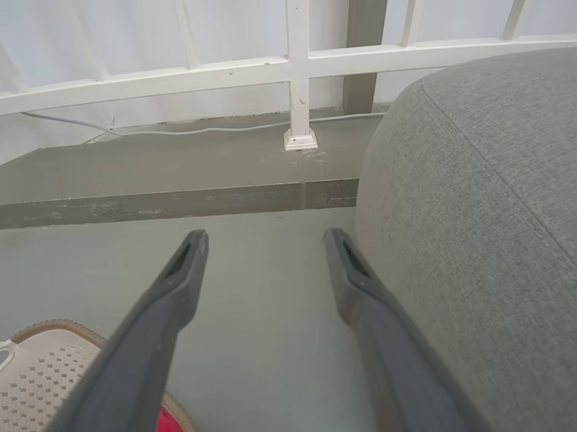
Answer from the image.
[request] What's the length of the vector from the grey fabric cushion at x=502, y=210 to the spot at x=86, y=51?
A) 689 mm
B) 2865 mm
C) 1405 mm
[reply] A
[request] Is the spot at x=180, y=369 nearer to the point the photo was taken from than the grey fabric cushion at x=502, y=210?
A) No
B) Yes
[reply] A
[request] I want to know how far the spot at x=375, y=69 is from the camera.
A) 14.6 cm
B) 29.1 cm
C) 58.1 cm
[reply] C
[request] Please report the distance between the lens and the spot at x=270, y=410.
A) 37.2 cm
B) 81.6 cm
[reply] A
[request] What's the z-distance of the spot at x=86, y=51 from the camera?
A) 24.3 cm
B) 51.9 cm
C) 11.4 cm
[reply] B
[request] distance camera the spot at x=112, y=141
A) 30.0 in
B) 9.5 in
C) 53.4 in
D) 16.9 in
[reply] A
